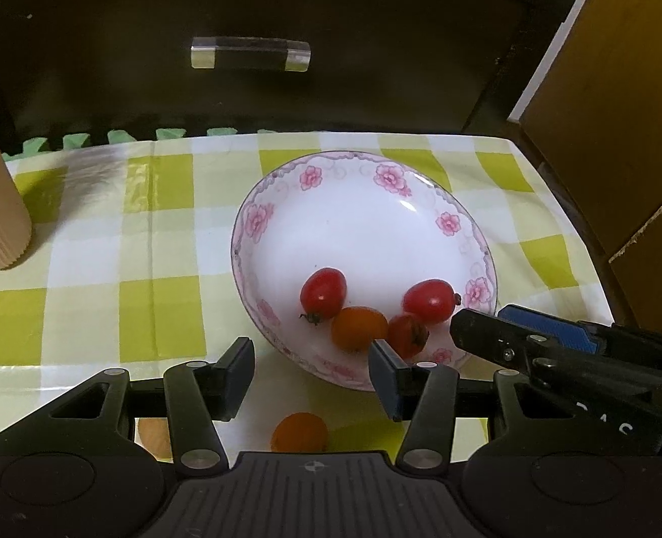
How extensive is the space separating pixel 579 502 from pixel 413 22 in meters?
0.317

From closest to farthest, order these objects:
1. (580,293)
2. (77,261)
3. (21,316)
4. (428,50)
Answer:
(21,316) < (77,261) < (428,50) < (580,293)

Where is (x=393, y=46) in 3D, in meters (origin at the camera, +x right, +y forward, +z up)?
(0.054, 0.272, 0.184)

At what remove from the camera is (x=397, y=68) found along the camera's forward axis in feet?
0.959

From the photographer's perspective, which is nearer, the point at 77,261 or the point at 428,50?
the point at 77,261

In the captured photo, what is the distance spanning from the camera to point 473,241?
0.890 feet

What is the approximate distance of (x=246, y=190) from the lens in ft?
0.930

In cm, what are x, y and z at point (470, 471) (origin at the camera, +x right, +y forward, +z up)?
(2.5, 5.6, -3.5)

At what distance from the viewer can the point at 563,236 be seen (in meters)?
0.328

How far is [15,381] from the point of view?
16.5 centimetres

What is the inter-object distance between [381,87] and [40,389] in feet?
1.151

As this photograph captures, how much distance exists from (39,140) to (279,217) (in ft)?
0.805

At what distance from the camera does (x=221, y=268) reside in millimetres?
247

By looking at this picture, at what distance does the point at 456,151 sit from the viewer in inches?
14.18

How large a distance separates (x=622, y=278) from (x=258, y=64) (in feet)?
2.494

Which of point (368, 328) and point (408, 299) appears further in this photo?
point (408, 299)

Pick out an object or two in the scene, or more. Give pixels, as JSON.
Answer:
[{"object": "clear drawer handle", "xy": [250, 53]}]

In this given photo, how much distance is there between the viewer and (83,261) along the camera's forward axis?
0.220m
